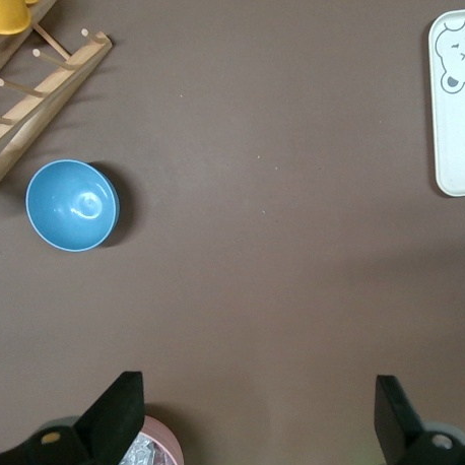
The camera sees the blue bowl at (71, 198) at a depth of 60.9 cm.
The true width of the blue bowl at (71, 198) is 13.2 cm.
